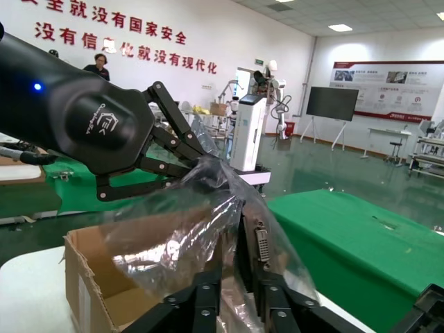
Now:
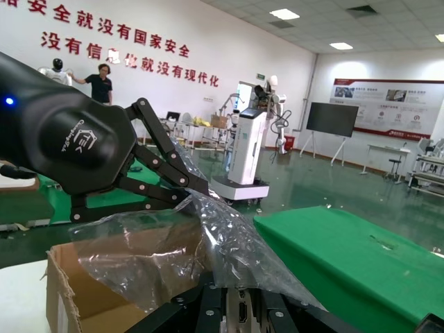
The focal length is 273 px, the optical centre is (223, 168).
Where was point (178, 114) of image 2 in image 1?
[177, 103]
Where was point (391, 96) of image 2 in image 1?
[392, 78]
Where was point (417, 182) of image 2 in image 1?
[418, 164]
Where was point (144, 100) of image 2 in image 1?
[160, 84]
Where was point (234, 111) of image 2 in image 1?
[233, 98]
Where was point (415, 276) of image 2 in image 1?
[417, 253]
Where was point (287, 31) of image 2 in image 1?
[285, 14]
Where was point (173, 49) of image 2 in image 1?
[169, 36]
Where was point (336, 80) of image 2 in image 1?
[335, 63]
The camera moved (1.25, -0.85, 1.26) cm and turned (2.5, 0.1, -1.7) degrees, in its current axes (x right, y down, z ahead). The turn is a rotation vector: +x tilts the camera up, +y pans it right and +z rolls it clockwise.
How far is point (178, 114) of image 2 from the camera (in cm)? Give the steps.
In image 1: (177, 103)
Lens distortion: small
Without the rotation = (177, 103) rotated by (-2.5, -0.1, 1.7) degrees = (179, 114)
Disparity in x = 179 − 178 = 1 px, too small to triangulate
Depth by eye ≈ 599.5 cm
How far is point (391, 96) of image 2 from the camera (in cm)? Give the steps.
In image 1: (392, 78)
Lens distortion: small
Without the rotation = (392, 78) rotated by (-2.5, -0.1, 1.7) degrees = (392, 96)
Disparity in x = 392 − 391 = 1 px, too small to triangulate
Depth by eye ≈ 641.9 cm
